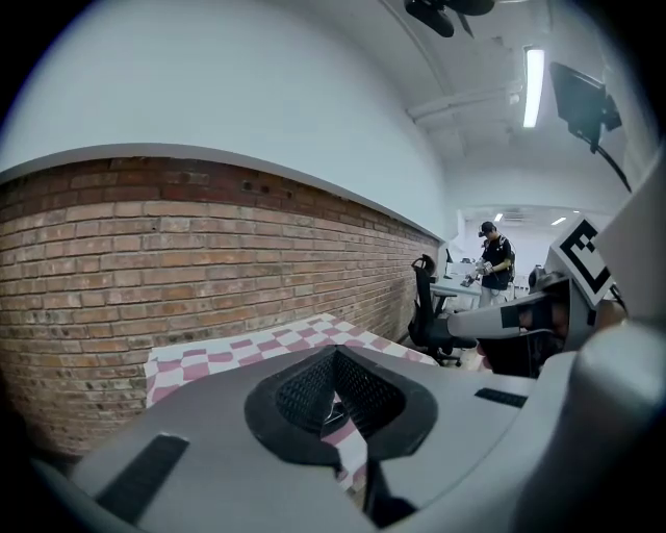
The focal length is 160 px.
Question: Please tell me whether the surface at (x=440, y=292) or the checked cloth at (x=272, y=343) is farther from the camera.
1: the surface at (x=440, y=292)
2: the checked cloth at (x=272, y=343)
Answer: 1

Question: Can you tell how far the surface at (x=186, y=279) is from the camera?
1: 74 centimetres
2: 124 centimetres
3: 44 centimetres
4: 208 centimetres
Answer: 3

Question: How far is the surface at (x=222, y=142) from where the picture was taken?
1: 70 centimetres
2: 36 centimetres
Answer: 2

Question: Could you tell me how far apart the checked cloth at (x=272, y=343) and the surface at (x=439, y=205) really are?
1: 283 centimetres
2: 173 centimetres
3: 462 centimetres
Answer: 1

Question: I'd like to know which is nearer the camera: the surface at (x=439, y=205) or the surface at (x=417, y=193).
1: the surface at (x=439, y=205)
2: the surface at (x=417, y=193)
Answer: 2

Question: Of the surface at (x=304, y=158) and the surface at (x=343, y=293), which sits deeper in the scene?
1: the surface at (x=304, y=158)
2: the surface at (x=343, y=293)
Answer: 2

